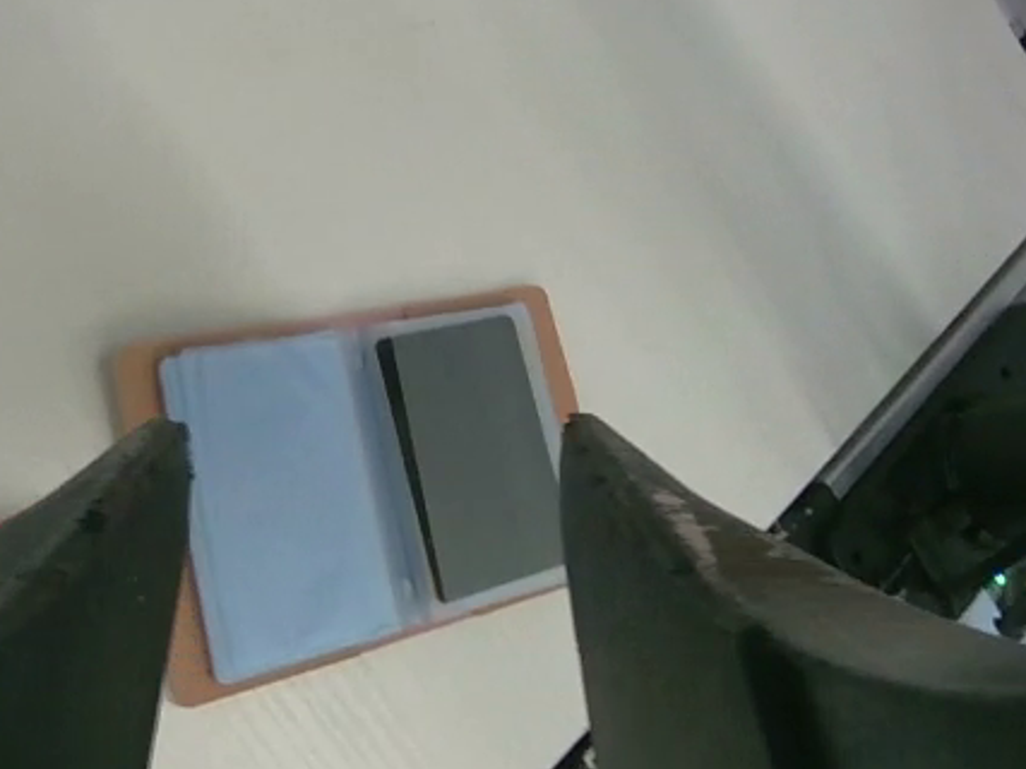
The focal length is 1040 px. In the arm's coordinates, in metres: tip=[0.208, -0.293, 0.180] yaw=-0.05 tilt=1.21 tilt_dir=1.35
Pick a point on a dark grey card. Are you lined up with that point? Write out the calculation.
Dark grey card: at (455, 373)
Where the gripper would land if lowered vertically: (126, 533)
Error right in the image ≈ 0.101 m
Error up in the image ≈ 0.054 m
Image right, in the arm's axes = (cos(yaw), sin(yaw)) = (cos(-0.05), sin(-0.05)) = (0.999, -0.050)
Image up, in the arm's axes = (-sin(yaw), cos(yaw)) = (0.050, 0.999)
Move = error right · image right + error up · image up = 0.101 · (0.999, -0.050) + 0.054 · (0.050, 0.999) = (0.104, 0.049) m
New position = tip + move = (0.208, -0.293) + (0.104, 0.049) = (0.312, -0.244) m
Length of the move = √(0.104² + 0.049²) = 0.115 m
Lined up (within 0.02 m)? 0.115 ≥ 0.02, so no
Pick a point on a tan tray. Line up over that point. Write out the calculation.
Tan tray: at (138, 390)
Where the gripper would land if lowered vertically: (126, 533)
Error right in the image ≈ -0.001 m
Error up in the image ≈ 0.041 m
Image right, in the arm's axes = (cos(yaw), sin(yaw)) = (cos(-0.05), sin(-0.05)) = (0.999, -0.050)
Image up, in the arm's axes = (-sin(yaw), cos(yaw)) = (0.050, 0.999)
Move = error right · image right + error up · image up = -0.001 · (0.999, -0.050) + 0.041 · (0.050, 0.999) = (0.001, 0.041) m
New position = tip + move = (0.208, -0.293) + (0.001, 0.041) = (0.209, -0.252) m
Length of the move = √(0.001² + 0.041²) = 0.041 m
Lined up before moving (within 0.02 m)? 0.041 ≥ 0.02, so no
